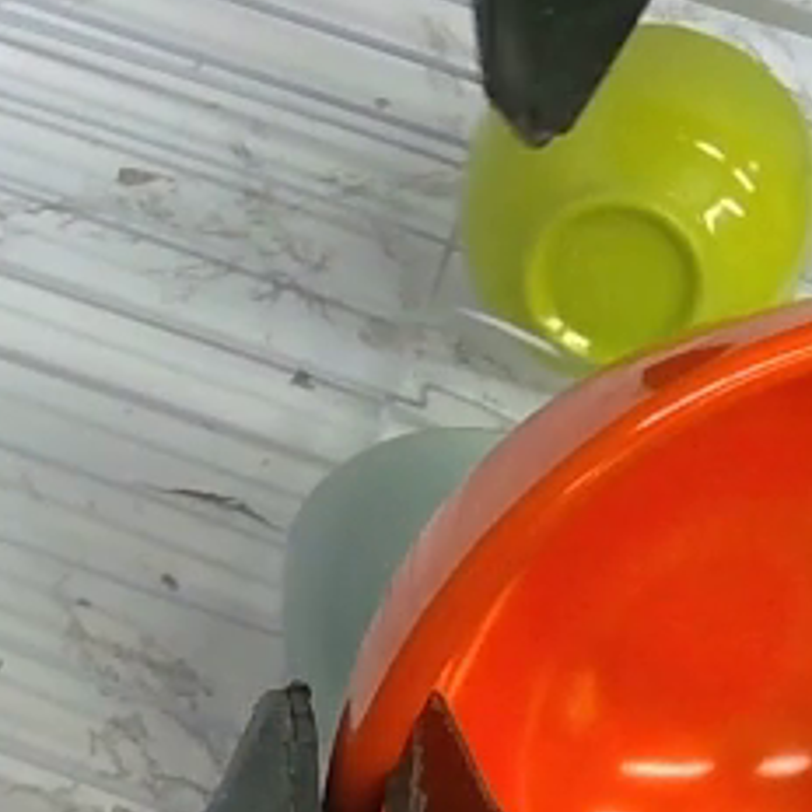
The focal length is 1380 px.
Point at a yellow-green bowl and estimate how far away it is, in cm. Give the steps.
Location: (663, 222)
Edge pixels: (468, 252), (810, 128)
Size in pixels = √((810 - 468)² + (252 - 128)²) = 364 px
Real size ≈ 10.4 cm
Depth = focal length × real size / size in pixels = 1380 × 10.4 / 364 = 39.4 cm
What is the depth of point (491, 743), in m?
0.166
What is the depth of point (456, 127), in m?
0.512
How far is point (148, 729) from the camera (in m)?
0.428
